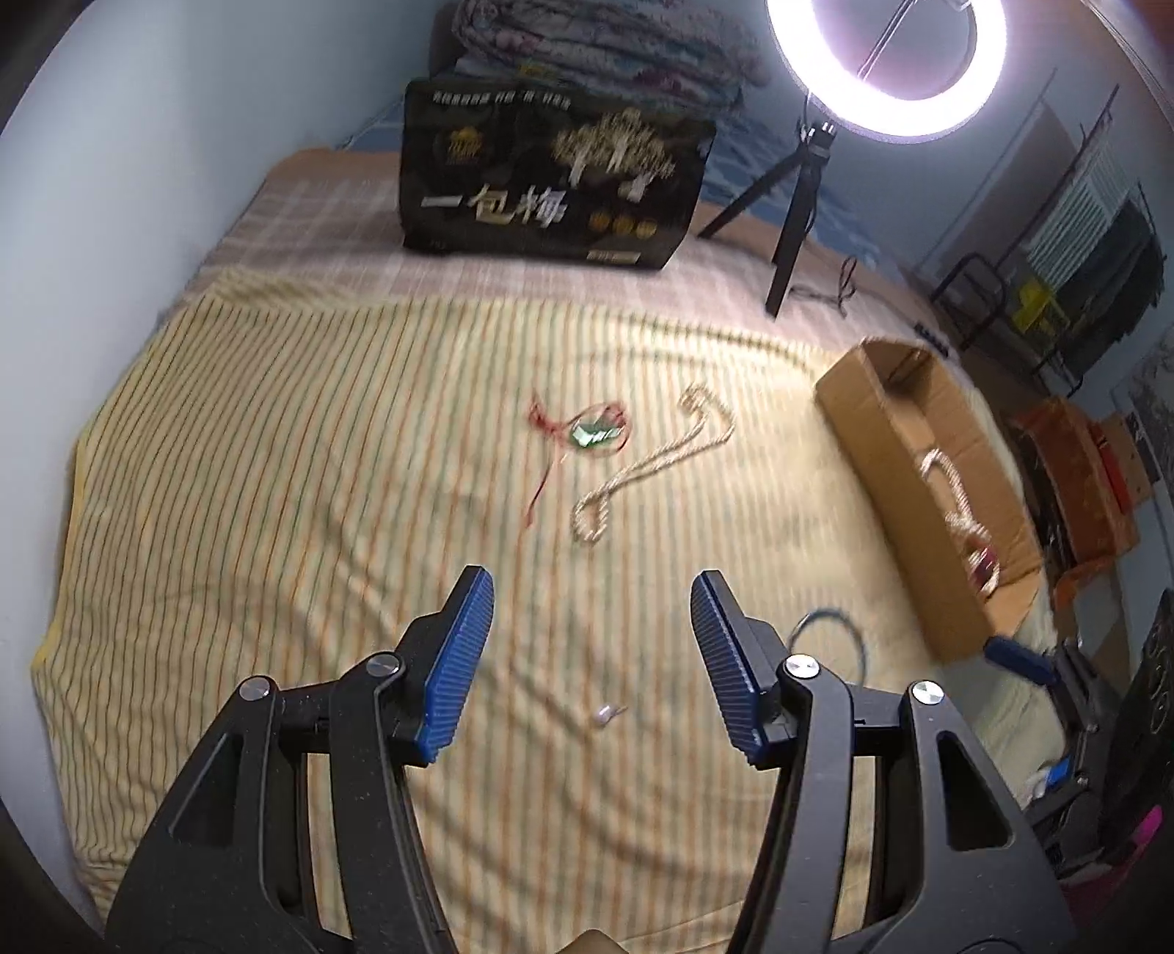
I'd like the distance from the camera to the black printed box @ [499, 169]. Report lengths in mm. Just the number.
278

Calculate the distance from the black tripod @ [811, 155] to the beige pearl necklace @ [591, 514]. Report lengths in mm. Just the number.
374

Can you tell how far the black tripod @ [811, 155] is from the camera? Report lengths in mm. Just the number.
306

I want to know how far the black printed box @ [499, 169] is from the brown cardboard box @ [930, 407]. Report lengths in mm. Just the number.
457

